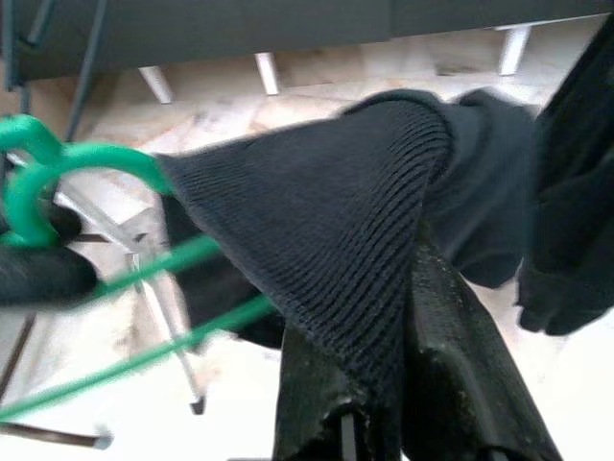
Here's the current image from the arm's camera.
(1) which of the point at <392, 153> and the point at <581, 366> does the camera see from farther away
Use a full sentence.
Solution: Of the point at <392, 153> and the point at <581, 366>, the more distant from the viewpoint is the point at <581, 366>.
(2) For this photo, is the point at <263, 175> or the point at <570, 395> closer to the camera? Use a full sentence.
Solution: Of the point at <263, 175> and the point at <570, 395>, the lower depth value goes to the point at <263, 175>.
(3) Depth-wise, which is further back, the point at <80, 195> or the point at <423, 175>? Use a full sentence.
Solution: From the camera's viewpoint, the farther of the point at <80, 195> and the point at <423, 175> is the point at <80, 195>.
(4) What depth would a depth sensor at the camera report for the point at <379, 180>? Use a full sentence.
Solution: The range from the camera to the point at <379, 180> is 75 mm.
